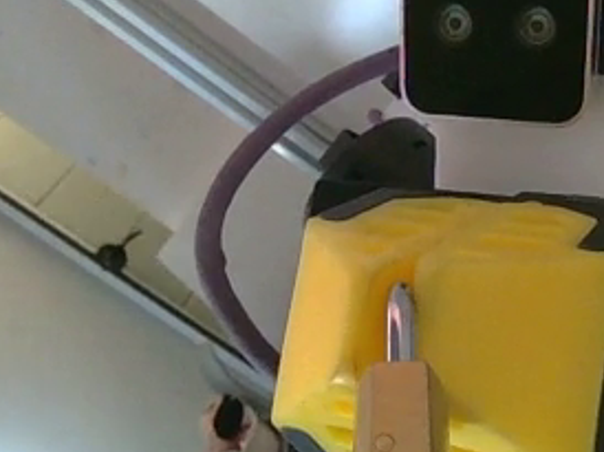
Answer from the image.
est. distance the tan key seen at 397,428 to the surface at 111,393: 3.0 metres
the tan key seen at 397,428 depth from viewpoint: 0.1 metres
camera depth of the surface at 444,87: 0.2 metres
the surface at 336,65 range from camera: 0.7 metres
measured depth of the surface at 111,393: 3.0 metres
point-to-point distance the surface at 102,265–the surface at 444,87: 3.1 metres
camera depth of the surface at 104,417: 3.0 metres
